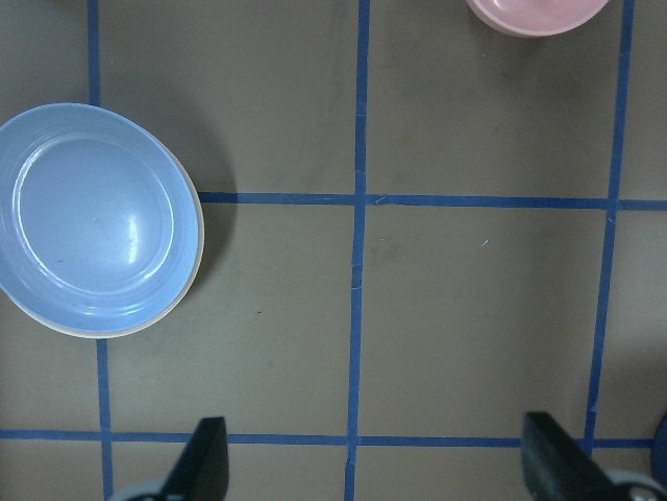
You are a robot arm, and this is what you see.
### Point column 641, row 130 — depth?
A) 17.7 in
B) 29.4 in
A)

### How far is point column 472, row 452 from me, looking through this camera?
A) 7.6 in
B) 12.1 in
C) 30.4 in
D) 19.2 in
D)

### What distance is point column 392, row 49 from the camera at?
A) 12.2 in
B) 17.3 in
B)

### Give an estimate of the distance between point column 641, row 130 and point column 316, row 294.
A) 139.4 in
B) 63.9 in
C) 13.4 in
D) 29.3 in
C)

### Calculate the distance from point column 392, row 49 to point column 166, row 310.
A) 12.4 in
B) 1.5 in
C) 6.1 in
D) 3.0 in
A)

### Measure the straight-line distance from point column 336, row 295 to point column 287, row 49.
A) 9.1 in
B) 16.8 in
A)

